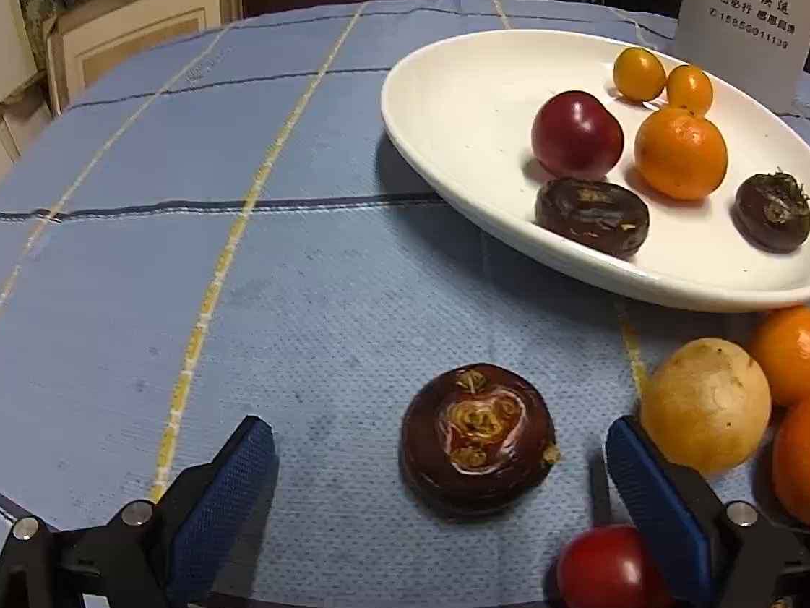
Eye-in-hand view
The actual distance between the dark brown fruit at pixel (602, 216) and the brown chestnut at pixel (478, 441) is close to 8 cm.
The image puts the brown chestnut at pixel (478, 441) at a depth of 11 cm.
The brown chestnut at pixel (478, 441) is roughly 4 cm across.
